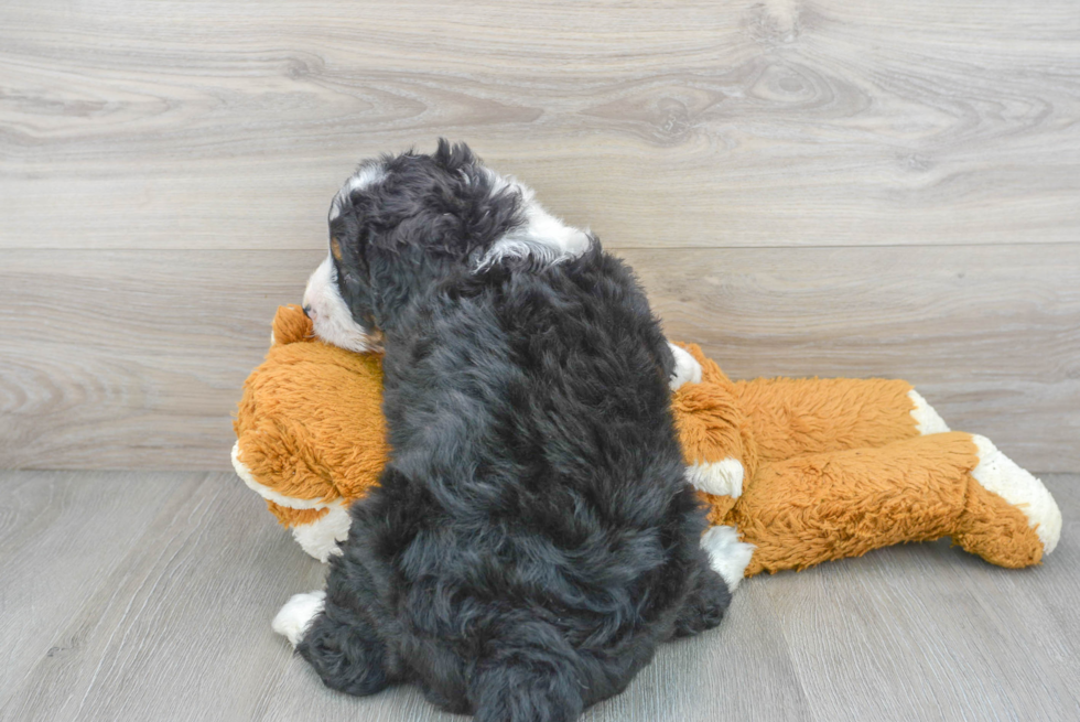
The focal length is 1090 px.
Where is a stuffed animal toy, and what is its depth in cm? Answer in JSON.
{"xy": [729, 445], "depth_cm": 61.8}
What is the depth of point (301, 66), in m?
0.69
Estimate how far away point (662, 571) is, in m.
0.52
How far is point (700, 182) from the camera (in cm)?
70.4
